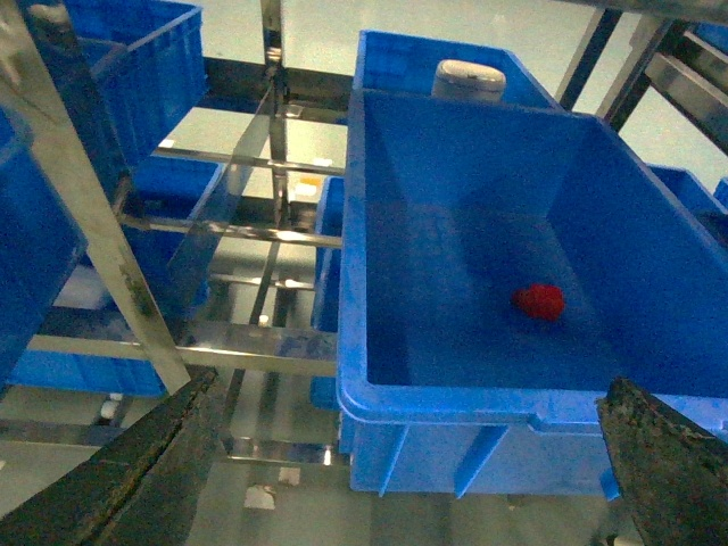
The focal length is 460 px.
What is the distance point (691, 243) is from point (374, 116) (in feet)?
1.375

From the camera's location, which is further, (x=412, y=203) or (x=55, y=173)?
(x=412, y=203)

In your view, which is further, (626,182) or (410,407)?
(626,182)

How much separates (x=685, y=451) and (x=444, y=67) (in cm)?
82.4

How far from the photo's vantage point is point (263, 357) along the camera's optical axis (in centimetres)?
49.6

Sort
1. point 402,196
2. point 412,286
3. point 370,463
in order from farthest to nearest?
point 402,196 → point 412,286 → point 370,463

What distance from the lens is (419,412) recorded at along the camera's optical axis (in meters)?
0.262

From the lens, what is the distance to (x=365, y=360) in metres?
0.284

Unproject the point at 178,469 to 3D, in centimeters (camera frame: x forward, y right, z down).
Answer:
(7.9, -3.3, 3.3)

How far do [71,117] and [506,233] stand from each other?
576 millimetres

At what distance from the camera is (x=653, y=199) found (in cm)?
51.3

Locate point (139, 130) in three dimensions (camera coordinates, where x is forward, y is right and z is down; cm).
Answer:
(71.5, -36.4, -24.1)

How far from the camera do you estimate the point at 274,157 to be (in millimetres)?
1011

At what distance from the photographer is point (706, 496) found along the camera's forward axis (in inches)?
2.82

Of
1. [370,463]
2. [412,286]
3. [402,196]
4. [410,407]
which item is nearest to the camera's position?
[410,407]

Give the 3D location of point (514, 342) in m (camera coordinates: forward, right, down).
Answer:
(0.538, 0.172, 0.072)

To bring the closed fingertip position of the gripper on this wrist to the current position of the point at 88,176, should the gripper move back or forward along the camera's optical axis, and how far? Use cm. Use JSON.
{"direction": "forward", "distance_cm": 20.5}

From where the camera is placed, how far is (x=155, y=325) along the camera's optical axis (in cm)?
44.7

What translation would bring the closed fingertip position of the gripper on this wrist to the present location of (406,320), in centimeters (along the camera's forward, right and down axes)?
(44.5, 3.5, 2.2)

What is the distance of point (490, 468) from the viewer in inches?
13.49

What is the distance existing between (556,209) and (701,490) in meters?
0.702

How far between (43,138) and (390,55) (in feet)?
2.777

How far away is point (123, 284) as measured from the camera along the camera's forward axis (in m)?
0.396

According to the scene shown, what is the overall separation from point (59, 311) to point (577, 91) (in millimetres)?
952

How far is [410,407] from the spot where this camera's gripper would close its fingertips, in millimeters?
168

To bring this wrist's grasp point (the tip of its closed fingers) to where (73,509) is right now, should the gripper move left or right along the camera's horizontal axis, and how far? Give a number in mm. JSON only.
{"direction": "left", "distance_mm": 49}
